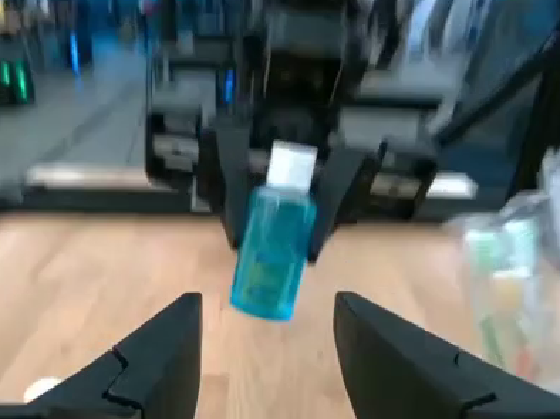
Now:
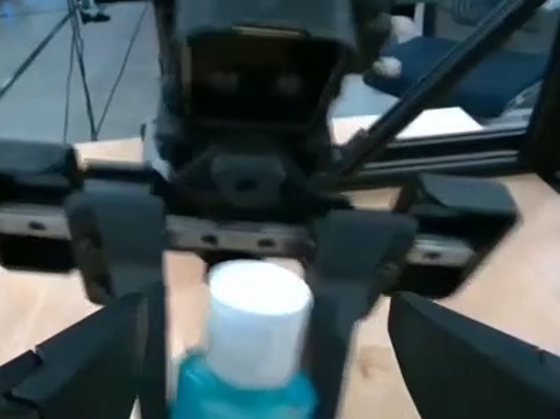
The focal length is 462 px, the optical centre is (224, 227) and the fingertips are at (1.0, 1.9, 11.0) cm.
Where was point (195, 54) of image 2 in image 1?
[272, 64]
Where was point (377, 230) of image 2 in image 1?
[355, 154]
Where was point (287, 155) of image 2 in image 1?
[315, 119]
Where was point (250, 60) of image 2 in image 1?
[301, 72]
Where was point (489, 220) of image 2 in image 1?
[425, 164]
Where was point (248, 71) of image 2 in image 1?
[299, 79]
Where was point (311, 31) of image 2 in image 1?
[330, 53]
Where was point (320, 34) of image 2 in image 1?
[334, 55]
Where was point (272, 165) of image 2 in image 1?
[307, 119]
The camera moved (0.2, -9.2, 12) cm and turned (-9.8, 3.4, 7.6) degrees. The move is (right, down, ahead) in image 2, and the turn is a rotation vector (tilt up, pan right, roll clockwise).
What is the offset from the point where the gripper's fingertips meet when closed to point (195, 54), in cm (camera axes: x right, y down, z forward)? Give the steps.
Match in image 1: (272, 64)
Lens distortion: small
Without the rotation = (272, 64) rotated by (9.8, -3.4, -7.6) degrees = (218, -34)
Shift in y = -34 - 54 = -88 px
Pixels from centre = -34 - 227 = -261 px
Depth = (focal length · move down - pixels from centre · move ahead) / shift = (462 · (-9.2) - (-261) · 12) / (-88) = (-4250.4 - (-3132)) / (-88) = -1118.4 / (-88) = 12.7 cm
Right of the camera = (x - centre x) · depth / focal length = (195 - 224) · 12.7 / 462 = -0.8 cm
Down from the camera = (y - centre y) · depth / focal length = (54 - 227) · 12.7 / 462 = -4.8 cm
From the fingertips = (right, down, depth) - fingertips = (-0.8, -4.8, 12.7) - (1.0, 1.9, 11.0) = (-1.8, -6.7, 1.7) cm
Between the fingers? no
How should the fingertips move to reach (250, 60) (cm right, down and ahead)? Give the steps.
Match in image 1: (301, 72)
Lens distortion: small
Without the rotation = (301, 72) rotated by (9.8, -3.4, -7.6) degrees = (250, -28)
Shift in y = -28 - 60 = -88 px
Pixels from centre = -28 - 227 = -255 px
Depth = (focal length · move down - pixels from centre · move ahead) / shift = (462 · (-9.2) - (-255) · 12) / (-88) = (-4250.4 - (-3060)) / (-88) = -1190.4 / (-88) = 13.5 cm
Right of the camera = (x - centre x) · depth / focal length = (250 - 224) · 13.5 / 462 = 0.8 cm
Down from the camera = (y - centre y) · depth / focal length = (60 - 227) · 13.5 / 462 = -4.9 cm
From the fingertips = (right, down, depth) - fingertips = (0.8, -4.9, 13.5) - (1.0, 1.9, 11.0) = (-0.2, -6.8, 2.5) cm
Between the fingers? no
